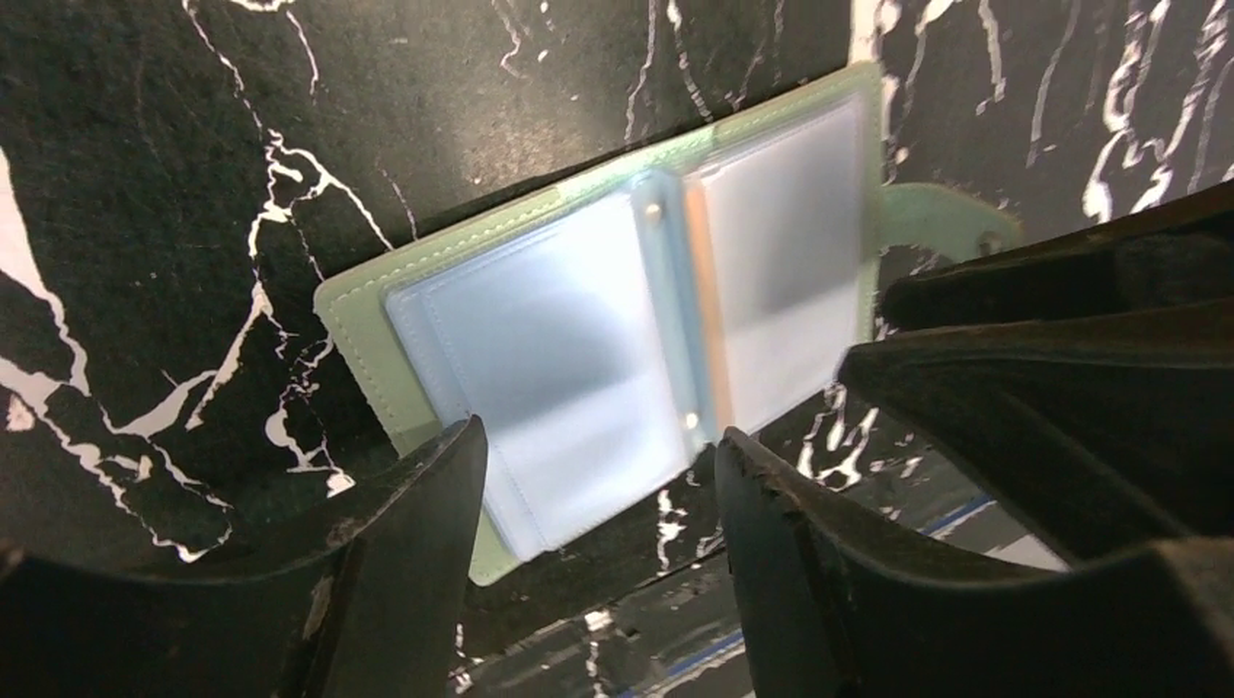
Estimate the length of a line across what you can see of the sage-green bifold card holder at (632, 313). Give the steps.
Physical size ≈ 16.2 cm
Edges: (393, 443), (880, 164)
Size in the image = √((880 − 393)² + (443 − 164)²) = 561 px
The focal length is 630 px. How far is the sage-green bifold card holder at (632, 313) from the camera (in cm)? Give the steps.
Depth = focal length × physical size / size in the image = 630 × 16.2 / 561 = 18.2 cm
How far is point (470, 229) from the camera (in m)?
0.141
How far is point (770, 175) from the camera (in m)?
0.172
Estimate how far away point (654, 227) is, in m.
0.163
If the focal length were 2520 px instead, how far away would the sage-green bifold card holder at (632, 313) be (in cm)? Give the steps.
Depth = focal length × physical size / size in the image = 2520 × 16.2 / 561 = 72.8 cm
